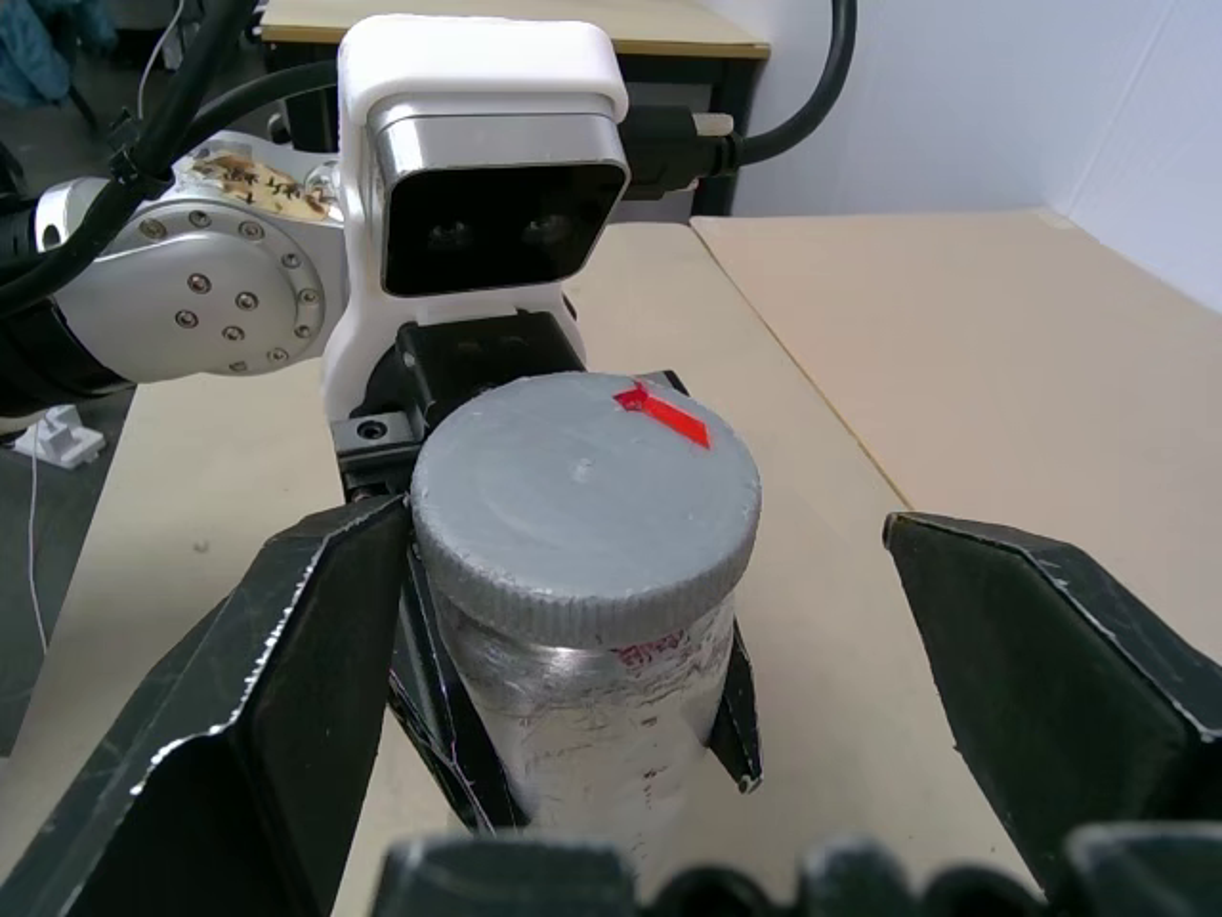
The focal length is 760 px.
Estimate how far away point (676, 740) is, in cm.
11.3
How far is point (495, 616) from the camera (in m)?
0.088
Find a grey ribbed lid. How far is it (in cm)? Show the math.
Pixel: (579, 524)
Endpoints: (413, 510), (758, 510)
Size in pixels = 758 - 413 = 345 px
Actual size ≈ 4.4 cm
Distance = focal length · actual size / size in pixels = 760 · 4.4 / 345 = 9.7 cm
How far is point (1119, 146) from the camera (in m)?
0.697
